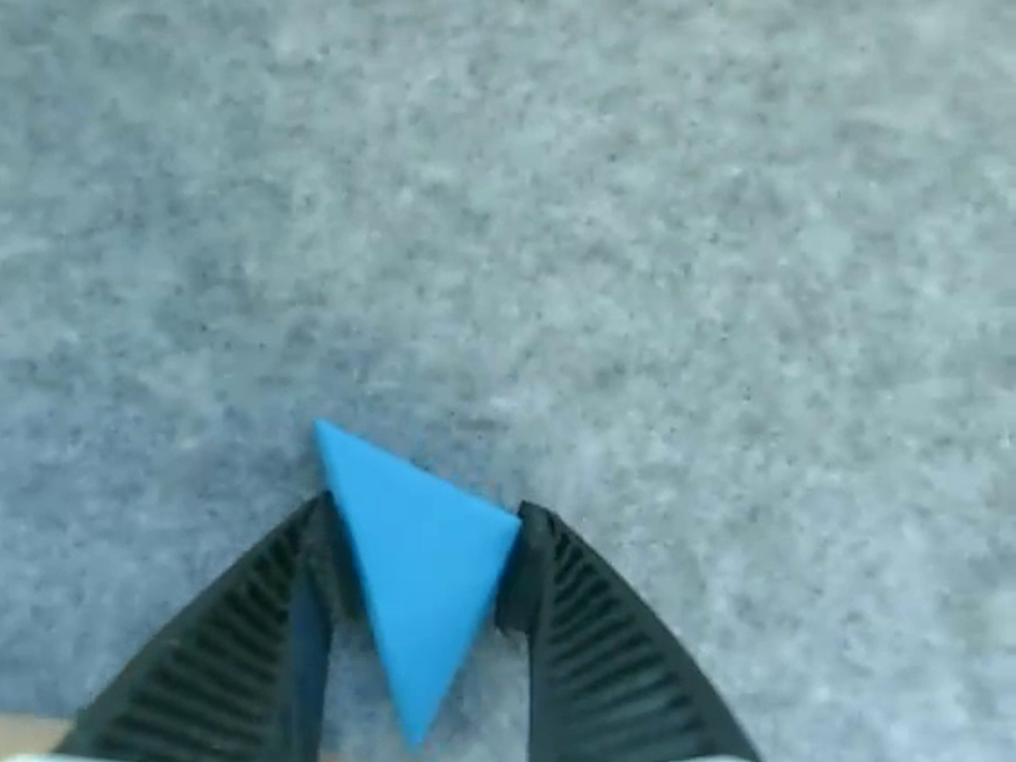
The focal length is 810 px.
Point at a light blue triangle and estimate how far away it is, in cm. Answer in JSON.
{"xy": [415, 567], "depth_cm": 10.9}
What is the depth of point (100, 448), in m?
0.123
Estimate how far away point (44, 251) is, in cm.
12.8
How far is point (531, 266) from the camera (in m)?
0.130
